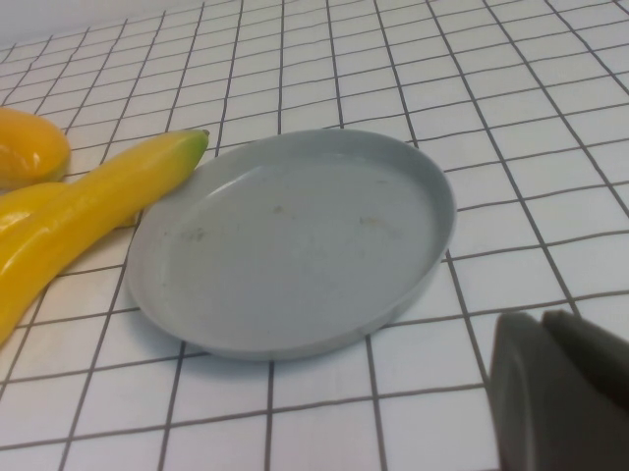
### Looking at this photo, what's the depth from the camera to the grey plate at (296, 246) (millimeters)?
337 millimeters

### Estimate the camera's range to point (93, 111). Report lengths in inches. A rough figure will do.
21 inches

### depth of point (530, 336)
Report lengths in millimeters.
105 millimeters

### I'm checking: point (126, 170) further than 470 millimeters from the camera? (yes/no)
no

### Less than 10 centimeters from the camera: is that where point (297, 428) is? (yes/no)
no

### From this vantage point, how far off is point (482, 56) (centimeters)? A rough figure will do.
47 centimeters

